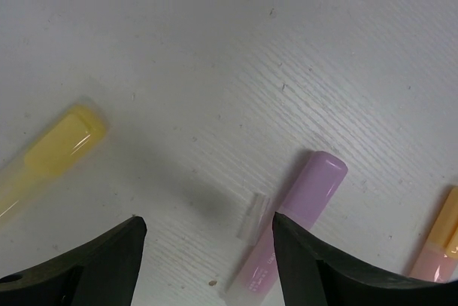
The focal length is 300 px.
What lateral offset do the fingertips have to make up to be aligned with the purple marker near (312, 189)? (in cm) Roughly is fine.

6 right

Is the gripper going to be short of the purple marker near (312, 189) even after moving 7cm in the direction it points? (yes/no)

No.

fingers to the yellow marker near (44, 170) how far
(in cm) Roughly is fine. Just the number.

10

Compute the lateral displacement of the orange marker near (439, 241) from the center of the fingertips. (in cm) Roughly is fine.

15 right

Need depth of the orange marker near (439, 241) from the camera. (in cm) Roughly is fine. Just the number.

19

